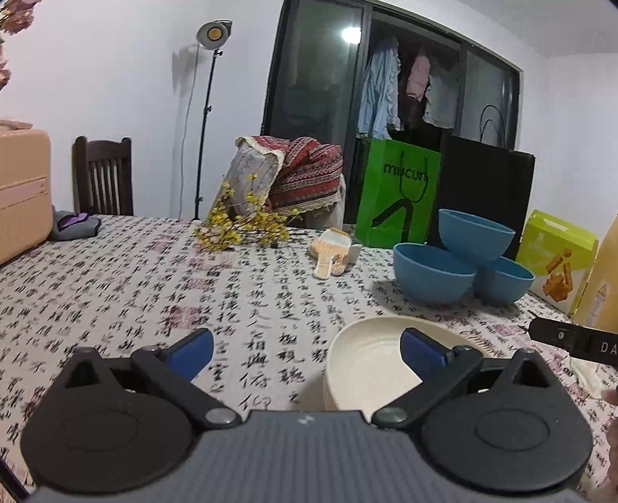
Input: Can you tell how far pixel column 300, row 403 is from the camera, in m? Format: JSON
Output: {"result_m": 0.230}
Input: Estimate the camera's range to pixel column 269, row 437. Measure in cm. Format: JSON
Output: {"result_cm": 5.2}
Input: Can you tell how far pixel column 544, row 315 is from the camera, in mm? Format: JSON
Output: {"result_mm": 457}
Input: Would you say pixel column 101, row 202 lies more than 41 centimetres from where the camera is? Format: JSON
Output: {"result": true}
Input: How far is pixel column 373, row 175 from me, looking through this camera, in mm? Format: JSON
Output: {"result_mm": 725}
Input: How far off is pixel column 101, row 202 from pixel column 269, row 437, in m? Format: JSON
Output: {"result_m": 1.155}
